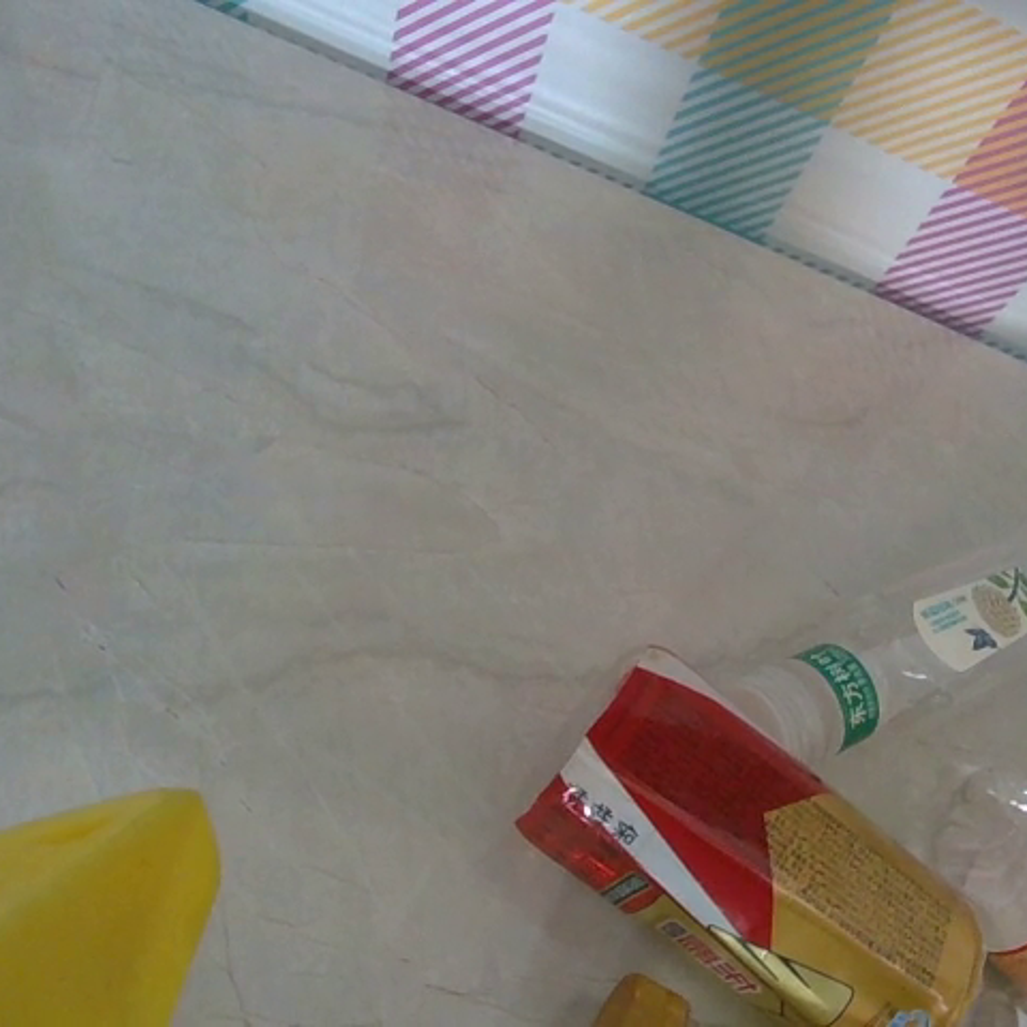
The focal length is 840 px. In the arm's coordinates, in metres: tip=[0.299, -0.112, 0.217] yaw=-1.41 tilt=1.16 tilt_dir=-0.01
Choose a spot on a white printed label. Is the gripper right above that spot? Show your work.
White printed label: pixel (970, 621)
Where the gripper would land: below the image
Error right in the image ~ 0.199 m
Error up in the image ~ 0.146 m
Image right, in the arm's axes = (cos(yaw), sin(yaw)) = (cos(-1.41), sin(-1.41)) = (0.160, -0.987)
Image up, in the arm's axes = (-sin(yaw), cos(yaw)) = (0.987, 0.160)
Move = error right * image right + error up * image up = 0.199 * (0.160, -0.987) + 0.146 * (0.987, 0.160) = (0.176, -0.173) m
New position = tip + move = (0.299, -0.112) + (0.176, -0.173) = (0.475, -0.285) m
Length of the move = sqrt(0.176**2 + (-0.173)**2) = 0.247 m
Lined up (within 0.02 m)? 0.247 >= 0.02, so no
